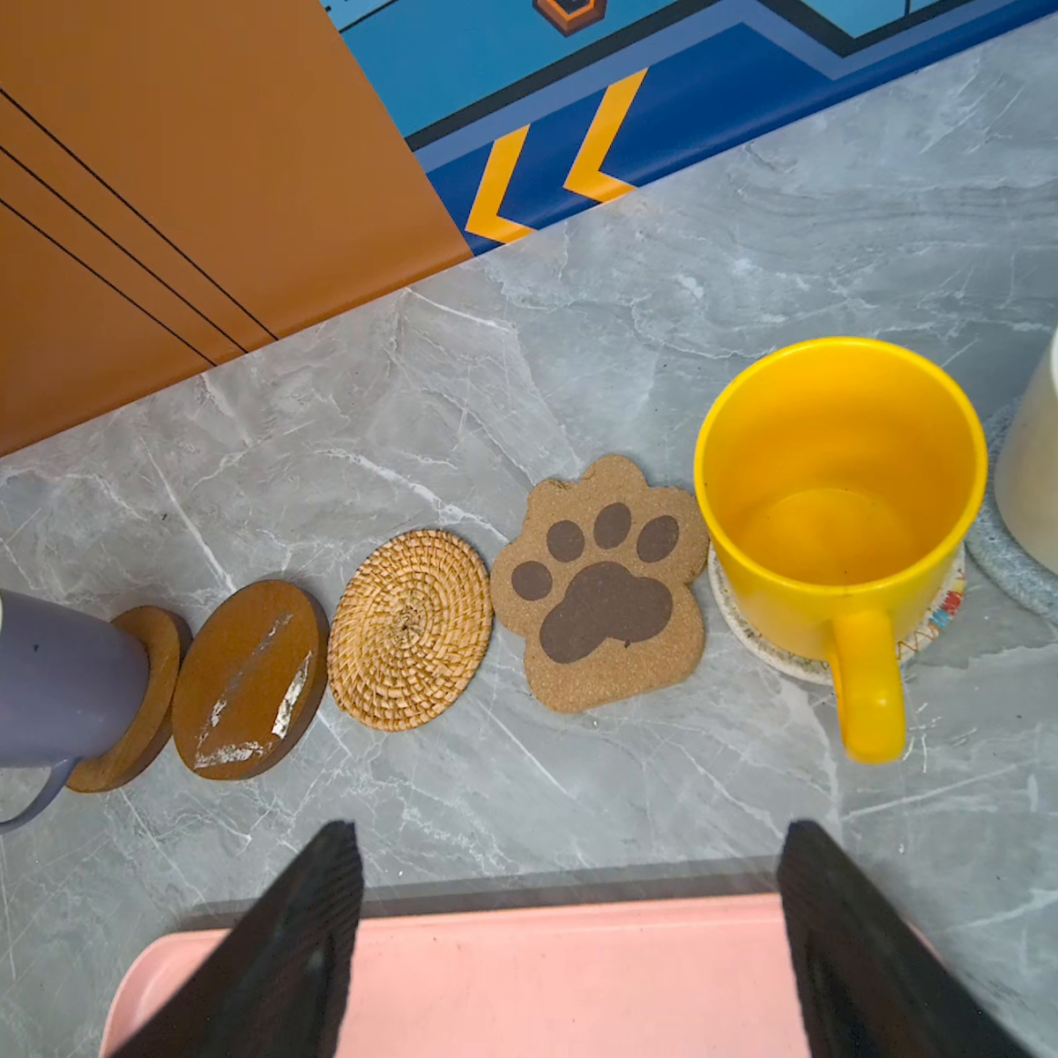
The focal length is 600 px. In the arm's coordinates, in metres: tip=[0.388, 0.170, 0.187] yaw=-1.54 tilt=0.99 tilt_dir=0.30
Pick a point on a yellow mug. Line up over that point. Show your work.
Yellow mug: pixel (842, 443)
Spot straight below the gripper: (735, 841)
Offset right in the picture ~ 0.065 m
Offset up in the picture ~ 0.127 m
Picture right, in the arm's axes = (cos(yaw), sin(yaw)) = (cos(-1.54), sin(-1.54)) = (0.031, -1.000)
Picture up, in the arm's axes = (-sin(yaw), cos(yaw)) = (1.000, 0.031)
Move = offset right * picture right + offset up * picture up = 0.065 * (0.031, -1.000) + 0.127 * (1.000, 0.031) = (0.129, -0.061) m
Goal = tip + move = (0.388, 0.170) + (0.129, -0.061) = (0.517, 0.109) m
Length of the move = sqrt(0.129**2 + (-0.061)**2) = 0.143 m
Already lined up (within 0.02 m)? 0.143 >= 0.02, so no
